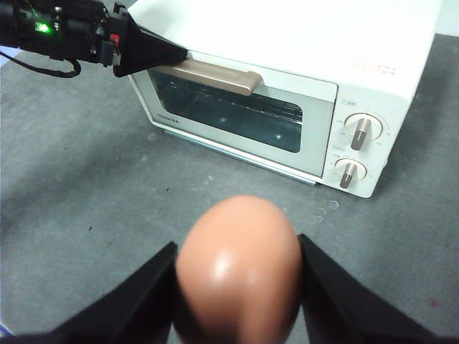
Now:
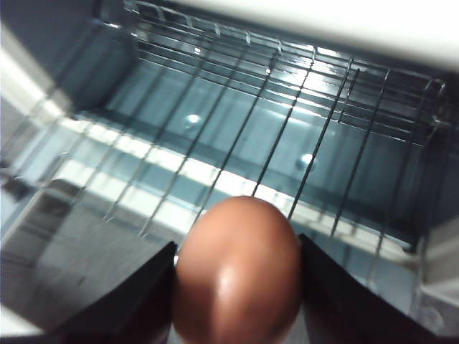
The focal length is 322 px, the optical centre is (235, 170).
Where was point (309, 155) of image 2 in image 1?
[281, 135]
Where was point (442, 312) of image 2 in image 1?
[340, 203]
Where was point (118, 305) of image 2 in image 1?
on the gripper
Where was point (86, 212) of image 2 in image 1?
[169, 162]
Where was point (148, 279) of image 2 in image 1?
on the gripper
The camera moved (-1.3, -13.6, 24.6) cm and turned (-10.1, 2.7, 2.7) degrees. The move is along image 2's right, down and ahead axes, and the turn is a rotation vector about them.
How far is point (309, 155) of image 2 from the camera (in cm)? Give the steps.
Same point in image 1: (281, 135)
Lens distortion: small
Without the rotation = (281, 135) rotated by (10.1, -2.7, -2.7) degrees = (264, 74)
Shift in y = 74 − 155 = -81 px
Pixels from centre = 74 − 170 = -96 px
Depth = (focal length × move down − pixels from centre × move ahead) ÷ shift = (322 × (-13.6) − (-96) × 24.6) ÷ (-81) = (-4379.2 − (-2361.6)) ÷ (-81) = -2017.6 ÷ (-81) = 24.9 cm
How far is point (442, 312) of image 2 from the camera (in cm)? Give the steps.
Same point in image 1: (340, 203)
Lens distortion: small
Without the rotation = (340, 203) rotated by (10.1, -2.7, -2.7) degrees = (323, 141)
Shift in y = 141 − 312 = -171 px
Pixels from centre = 141 − 170 = -29 px
Depth = (focal length × move down − pixels from centre × move ahead) ÷ shift = (322 × (-13.6) − (-29) × 24.6) ÷ (-171) = (-4379.2 − (-713.4)) ÷ (-171) = -3665.8 ÷ (-171) = 21.4 cm
